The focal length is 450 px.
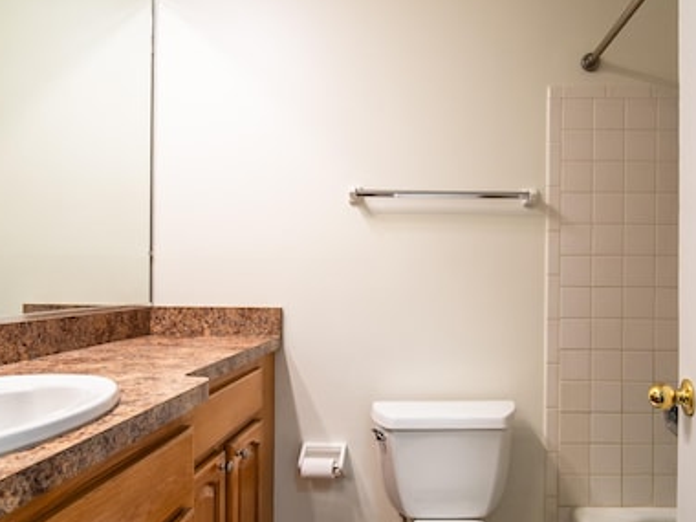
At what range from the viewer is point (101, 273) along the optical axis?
1.63 metres

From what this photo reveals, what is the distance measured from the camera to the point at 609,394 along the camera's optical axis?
1466mm

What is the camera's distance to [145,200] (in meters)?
1.76

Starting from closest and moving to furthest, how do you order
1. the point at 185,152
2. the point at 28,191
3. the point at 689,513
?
1. the point at 689,513
2. the point at 28,191
3. the point at 185,152

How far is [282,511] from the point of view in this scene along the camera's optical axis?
1636 millimetres

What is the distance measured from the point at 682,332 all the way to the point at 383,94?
4.20ft

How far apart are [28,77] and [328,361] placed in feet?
4.01

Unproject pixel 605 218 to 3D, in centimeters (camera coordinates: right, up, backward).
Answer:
(94, 15, -151)

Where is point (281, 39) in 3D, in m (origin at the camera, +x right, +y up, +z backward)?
(-0.22, 0.81, -1.72)

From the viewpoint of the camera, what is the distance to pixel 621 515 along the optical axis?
1.39m

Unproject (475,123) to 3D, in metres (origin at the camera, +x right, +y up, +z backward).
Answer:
(0.48, 0.50, -1.60)

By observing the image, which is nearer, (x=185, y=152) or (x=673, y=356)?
(x=673, y=356)

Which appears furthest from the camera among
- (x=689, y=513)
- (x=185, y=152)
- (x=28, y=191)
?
(x=185, y=152)

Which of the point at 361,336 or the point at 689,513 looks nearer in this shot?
the point at 689,513

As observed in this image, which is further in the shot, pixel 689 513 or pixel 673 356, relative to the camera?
pixel 673 356

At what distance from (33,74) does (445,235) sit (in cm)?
132

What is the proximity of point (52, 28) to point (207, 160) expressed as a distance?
54 centimetres

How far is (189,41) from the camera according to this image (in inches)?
70.4

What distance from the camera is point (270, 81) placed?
173 centimetres

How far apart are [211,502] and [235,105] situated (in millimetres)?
1319

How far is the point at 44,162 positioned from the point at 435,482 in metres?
1.53

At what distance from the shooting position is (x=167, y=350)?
142 centimetres

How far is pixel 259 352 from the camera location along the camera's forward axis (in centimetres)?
147
